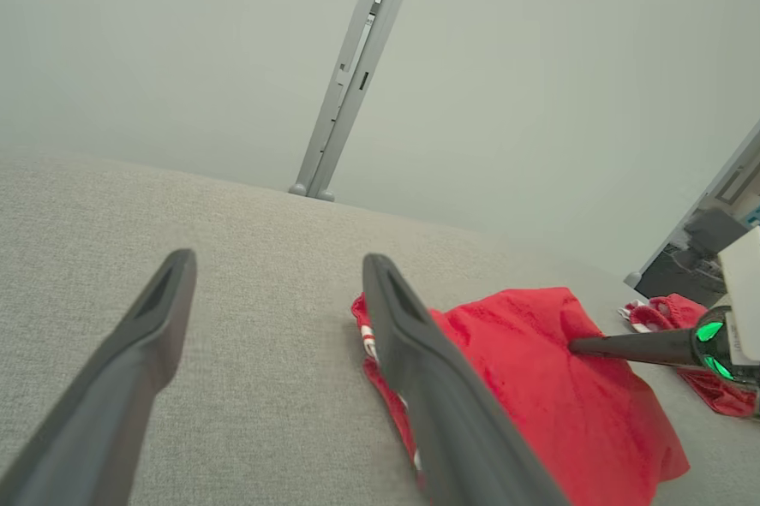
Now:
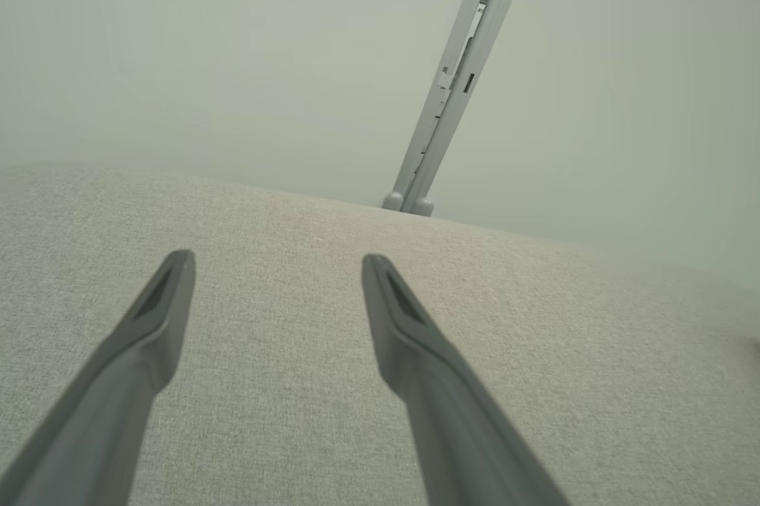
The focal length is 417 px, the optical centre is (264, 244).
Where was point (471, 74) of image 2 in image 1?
[366, 73]
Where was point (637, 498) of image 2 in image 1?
hidden
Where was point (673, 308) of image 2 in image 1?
[533, 276]
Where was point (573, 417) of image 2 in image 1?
hidden
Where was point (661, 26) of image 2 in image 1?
[522, 38]
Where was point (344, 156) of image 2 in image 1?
[248, 146]
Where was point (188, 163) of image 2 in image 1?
[85, 148]
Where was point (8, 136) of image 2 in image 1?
out of view
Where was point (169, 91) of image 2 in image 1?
[62, 69]
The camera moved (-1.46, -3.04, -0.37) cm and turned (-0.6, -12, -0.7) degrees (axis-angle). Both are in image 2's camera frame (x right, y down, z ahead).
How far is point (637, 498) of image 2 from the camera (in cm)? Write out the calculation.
In image 1: hidden, so can't triangulate
Depth ≈ 24.8 cm
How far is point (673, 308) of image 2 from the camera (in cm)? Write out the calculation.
In image 1: (533, 276)
Lens distortion: too large to triangulate
Depth ≈ 43.9 cm
